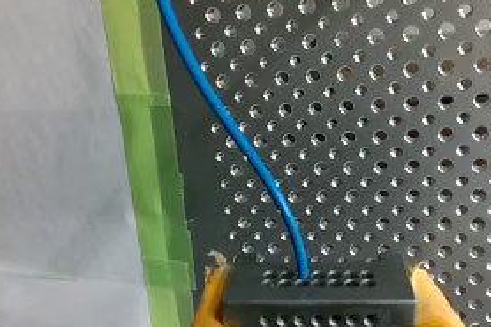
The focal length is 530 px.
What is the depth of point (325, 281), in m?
0.12
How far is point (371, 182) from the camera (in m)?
0.35
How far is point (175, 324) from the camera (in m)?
0.44
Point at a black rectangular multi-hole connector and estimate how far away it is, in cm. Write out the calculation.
Location: (347, 304)
Opposite edges: (223, 299), (413, 297)
Size in pixels = √((413 − 223)² + (299 − 297)²) = 190 px
Real size ≈ 4.2 cm
Depth = focal length × real size / size in pixels = 530 × 4.2 / 190 = 11.7 cm
